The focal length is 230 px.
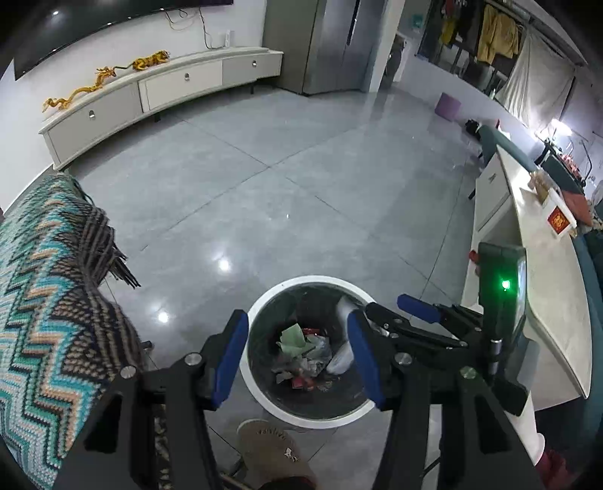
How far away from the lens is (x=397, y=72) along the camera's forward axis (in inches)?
95.97

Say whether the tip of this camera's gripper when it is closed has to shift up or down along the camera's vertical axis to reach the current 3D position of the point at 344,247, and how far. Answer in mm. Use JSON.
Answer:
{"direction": "up", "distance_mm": 55}

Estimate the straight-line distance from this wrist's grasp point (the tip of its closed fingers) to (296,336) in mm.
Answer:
349

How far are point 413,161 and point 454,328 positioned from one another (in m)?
1.36

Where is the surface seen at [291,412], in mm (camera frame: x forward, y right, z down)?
(270, -9, 224)

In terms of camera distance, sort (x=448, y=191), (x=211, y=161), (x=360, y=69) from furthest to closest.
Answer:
(x=360, y=69), (x=448, y=191), (x=211, y=161)

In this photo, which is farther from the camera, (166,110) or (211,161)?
(166,110)

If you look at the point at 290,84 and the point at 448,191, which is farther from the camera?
the point at 290,84

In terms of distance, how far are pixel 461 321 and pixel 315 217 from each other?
2.256 ft

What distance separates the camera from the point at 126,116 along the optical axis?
0.88m

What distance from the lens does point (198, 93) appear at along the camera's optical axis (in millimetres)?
1164

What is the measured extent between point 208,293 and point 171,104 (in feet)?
4.17

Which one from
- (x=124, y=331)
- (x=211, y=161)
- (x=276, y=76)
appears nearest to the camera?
(x=124, y=331)

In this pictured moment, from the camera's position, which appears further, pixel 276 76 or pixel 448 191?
pixel 276 76

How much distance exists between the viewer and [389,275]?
2.396 ft

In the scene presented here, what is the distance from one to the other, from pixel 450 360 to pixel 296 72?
2.05 meters

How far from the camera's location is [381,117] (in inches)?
62.96

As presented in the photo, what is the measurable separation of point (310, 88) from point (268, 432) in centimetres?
208.1

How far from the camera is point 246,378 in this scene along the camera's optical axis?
28.2 cm

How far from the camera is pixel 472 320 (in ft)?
0.58

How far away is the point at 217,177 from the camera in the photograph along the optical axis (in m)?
0.88

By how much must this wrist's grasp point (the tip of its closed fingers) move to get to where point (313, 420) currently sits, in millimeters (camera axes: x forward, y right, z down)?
(130, 21, 197)

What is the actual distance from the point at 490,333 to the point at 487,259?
0.152 ft

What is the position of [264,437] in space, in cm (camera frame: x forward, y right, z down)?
(39.7, -7.8, 41.2)

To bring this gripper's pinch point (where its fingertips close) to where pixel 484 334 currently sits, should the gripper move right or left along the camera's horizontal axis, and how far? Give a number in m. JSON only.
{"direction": "right", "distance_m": 0.119}

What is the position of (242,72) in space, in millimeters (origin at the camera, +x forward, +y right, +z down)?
(1278, -415, -1334)

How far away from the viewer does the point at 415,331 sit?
0.16 metres
